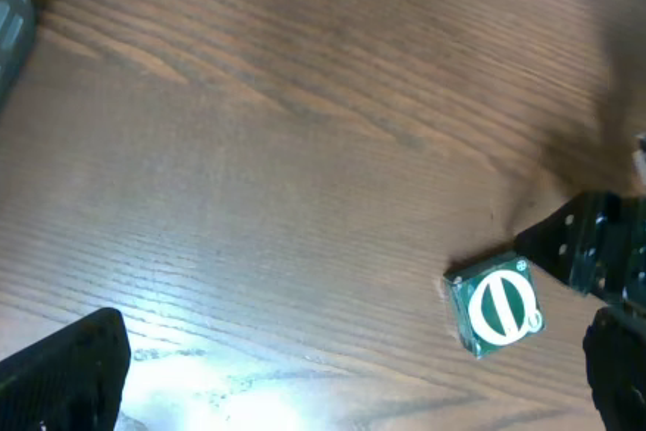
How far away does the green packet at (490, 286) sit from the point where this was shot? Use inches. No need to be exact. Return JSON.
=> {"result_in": 14}
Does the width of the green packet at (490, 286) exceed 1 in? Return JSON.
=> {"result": true}
